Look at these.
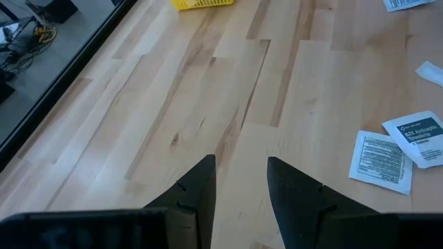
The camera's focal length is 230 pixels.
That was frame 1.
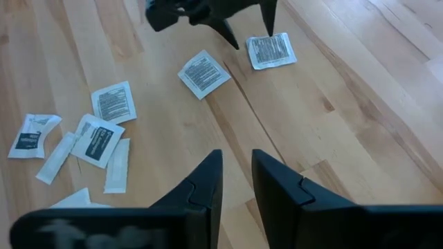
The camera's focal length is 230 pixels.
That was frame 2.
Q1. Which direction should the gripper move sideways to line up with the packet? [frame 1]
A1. right

